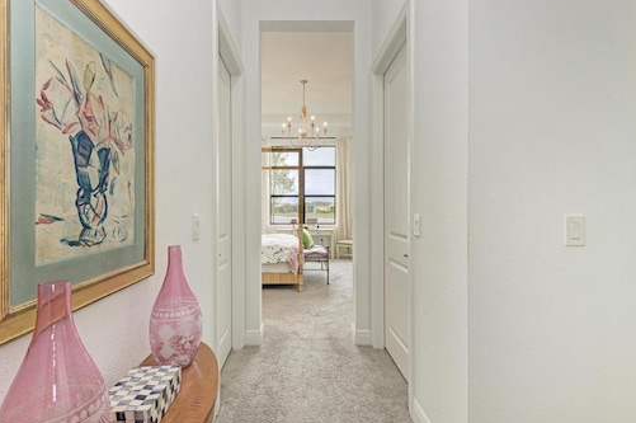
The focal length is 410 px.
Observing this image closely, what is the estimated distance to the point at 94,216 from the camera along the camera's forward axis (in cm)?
100

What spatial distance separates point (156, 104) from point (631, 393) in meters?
2.01

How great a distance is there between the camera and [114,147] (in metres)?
1.10

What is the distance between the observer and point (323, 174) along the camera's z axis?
894cm

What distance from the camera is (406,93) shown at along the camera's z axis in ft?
8.38

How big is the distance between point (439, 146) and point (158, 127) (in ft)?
3.68

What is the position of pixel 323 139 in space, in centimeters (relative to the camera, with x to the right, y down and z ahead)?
(10, -154, 870)

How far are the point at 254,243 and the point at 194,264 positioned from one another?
137 centimetres

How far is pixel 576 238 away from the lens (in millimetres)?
1510

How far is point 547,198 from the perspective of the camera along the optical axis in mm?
1498

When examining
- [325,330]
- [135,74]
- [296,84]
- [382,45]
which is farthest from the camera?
[296,84]

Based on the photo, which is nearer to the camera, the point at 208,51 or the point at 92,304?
the point at 92,304

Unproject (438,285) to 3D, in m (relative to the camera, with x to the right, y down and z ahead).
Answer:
(0.51, 0.31, 1.75)

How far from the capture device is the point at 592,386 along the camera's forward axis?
5.01 feet

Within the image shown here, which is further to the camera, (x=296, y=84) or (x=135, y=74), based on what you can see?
(x=296, y=84)

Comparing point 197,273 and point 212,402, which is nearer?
point 212,402

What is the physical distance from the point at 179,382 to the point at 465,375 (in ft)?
3.27

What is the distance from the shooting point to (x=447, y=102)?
166 cm

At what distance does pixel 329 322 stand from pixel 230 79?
2.36 metres

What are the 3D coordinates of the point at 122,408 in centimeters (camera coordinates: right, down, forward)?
(-41, 41, 83)

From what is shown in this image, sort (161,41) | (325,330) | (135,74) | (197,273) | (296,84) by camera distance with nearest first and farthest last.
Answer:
(135,74), (161,41), (197,273), (325,330), (296,84)

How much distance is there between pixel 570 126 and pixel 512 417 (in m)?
1.06

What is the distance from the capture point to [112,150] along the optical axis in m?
1.08
